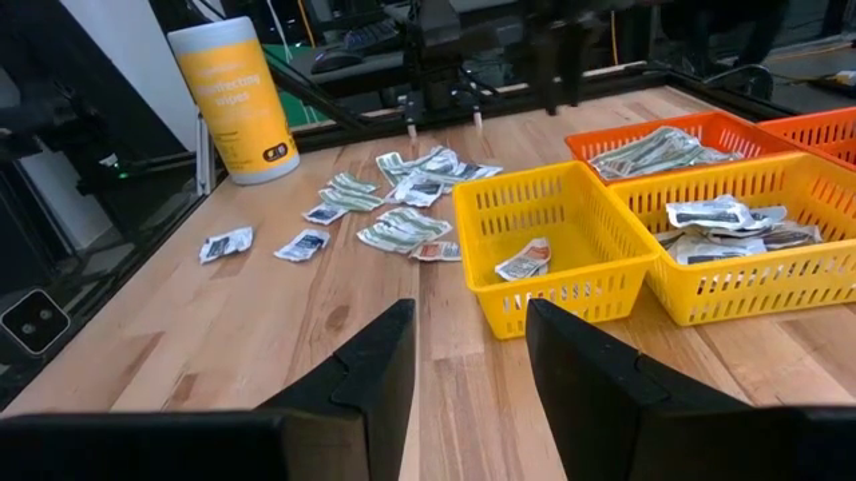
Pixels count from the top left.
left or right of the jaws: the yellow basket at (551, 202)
Easy: right.

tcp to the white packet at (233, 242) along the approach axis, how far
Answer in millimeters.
Approximately 351 mm.

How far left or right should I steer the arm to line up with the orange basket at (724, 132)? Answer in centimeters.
25.8 cm to the right to line up with the orange basket at (724, 132).

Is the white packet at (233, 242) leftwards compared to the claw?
yes

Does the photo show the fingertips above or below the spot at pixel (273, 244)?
In the photo, the fingertips are below the spot at pixel (273, 244).

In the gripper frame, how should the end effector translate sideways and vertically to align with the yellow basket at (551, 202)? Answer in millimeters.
To line the gripper up with the yellow basket at (551, 202) in its own frame, it should move 91 mm to the right and 46 mm down.

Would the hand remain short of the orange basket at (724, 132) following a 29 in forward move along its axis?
no

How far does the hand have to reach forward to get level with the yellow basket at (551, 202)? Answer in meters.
I'd say 0.277 m.

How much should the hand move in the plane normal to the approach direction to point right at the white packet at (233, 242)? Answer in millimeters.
The alignment correction needed for the white packet at (233, 242) in the gripper's own frame is 234 mm to the left and 112 mm down.

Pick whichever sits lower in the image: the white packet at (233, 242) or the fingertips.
The fingertips are lower in the image.

